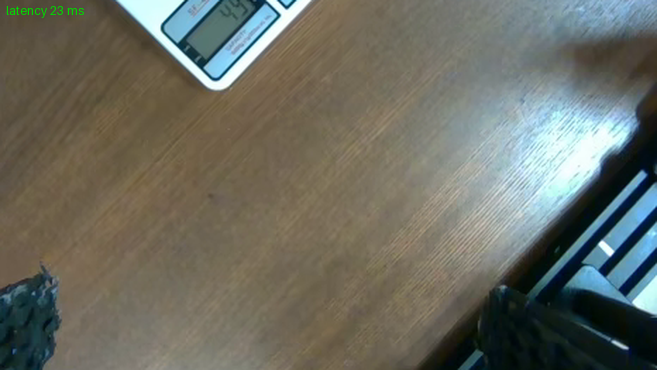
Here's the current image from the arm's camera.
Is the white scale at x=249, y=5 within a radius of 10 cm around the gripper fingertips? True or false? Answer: False.
